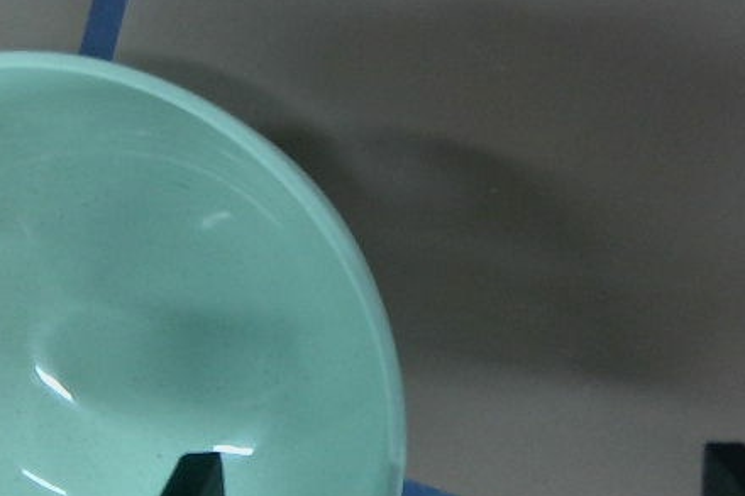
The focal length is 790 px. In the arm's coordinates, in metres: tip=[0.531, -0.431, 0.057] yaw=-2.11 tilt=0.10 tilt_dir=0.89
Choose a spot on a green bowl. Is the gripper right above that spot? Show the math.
Green bowl: at (105, 286)
Going straight down, the gripper lands at: (465, 371)
Offset right in the image ≈ -0.097 m
Offset up in the image ≈ 0.026 m
Image right, in the arm's axes = (cos(yaw), sin(yaw)) = (cos(-2.11), sin(-2.11)) = (-0.513, -0.858)
Image up, in the arm's axes = (-sin(yaw), cos(yaw)) = (0.858, -0.513)
Move = offset right × image right + offset up × image up = -0.097 × (-0.513, -0.858) + 0.026 × (0.858, -0.513) = (0.072, 0.070) m
New position = tip + move = (0.531, -0.431) + (0.072, 0.070) = (0.603, -0.361) m
Distance to move = √(0.072² + 0.070²) = 0.100 m
Lined up (within 0.02 m)? 0.100 ≥ 0.02, so no
